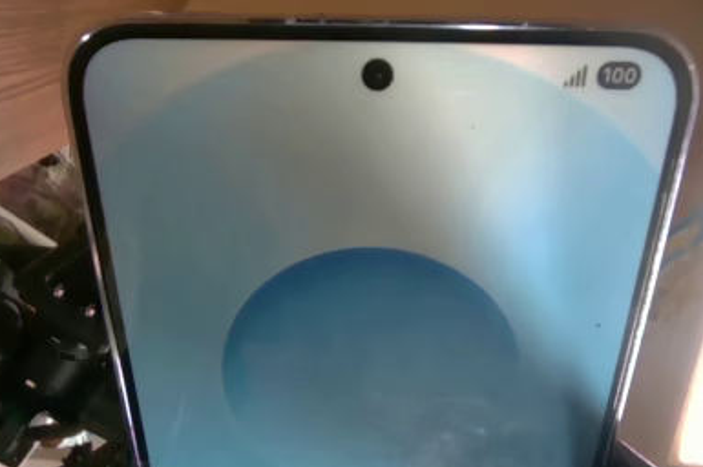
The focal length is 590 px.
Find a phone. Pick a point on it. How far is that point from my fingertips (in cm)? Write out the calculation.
Where the fingertips would meet: pixel (362, 464), depth ≈ 9.5 cm
Phone: pixel (380, 188), depth ≈ 7.4 cm
Forward = object depth − fingertip depth = 7.4 − 9.5 = -2.1 cm
Right of the fingertips ≈ 0.3 cm
Down from the fingertips ≈ -4.2 cm
Total distance = √(forward² + right² + down²) = √((-2.1)² + 0.3² + (-4.2)²) = 4.7 cm
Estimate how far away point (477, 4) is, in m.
0.810
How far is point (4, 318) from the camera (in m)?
0.470
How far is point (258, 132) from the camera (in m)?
0.072
